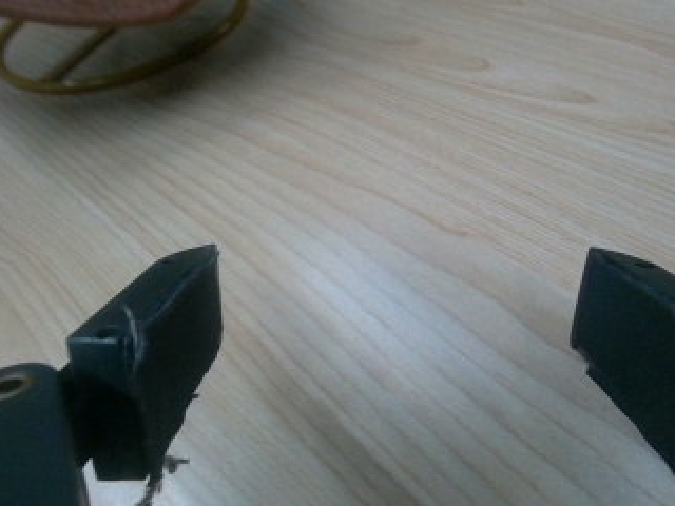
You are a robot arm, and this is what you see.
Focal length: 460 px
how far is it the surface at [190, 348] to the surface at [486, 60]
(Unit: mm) 204 millimetres.
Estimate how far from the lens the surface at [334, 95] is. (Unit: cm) 21.8 centimetres.
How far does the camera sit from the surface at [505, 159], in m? 0.178 metres.
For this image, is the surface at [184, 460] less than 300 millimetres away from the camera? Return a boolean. True
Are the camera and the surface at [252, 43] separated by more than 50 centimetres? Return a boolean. False
